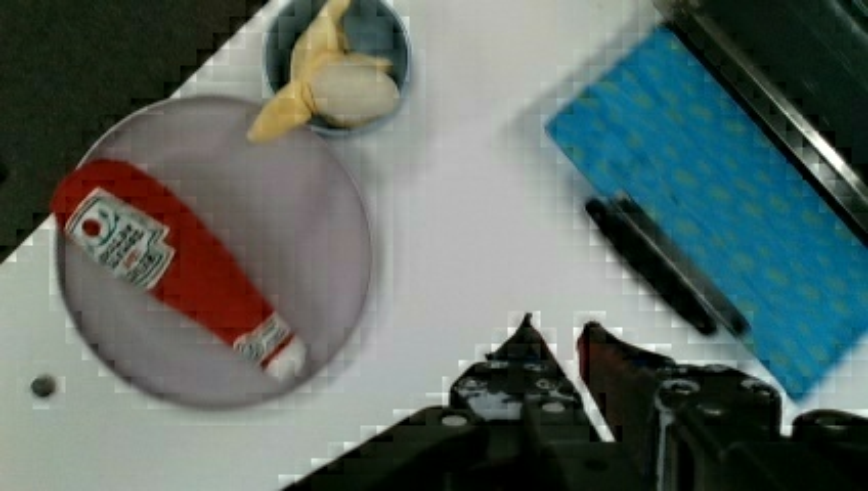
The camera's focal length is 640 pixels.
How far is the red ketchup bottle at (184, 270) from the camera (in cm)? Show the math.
Real size ≈ 6.2 cm
Edges: (162, 302), (211, 234)
Apparent size = √((211 − 162)² + (302 − 234)²) = 84 px
Distance = focal length × real size ÷ apparent size = 640 × 6.2 ÷ 84 = 47.2 cm
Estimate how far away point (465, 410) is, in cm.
11.2
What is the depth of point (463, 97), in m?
0.515
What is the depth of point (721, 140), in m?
0.514
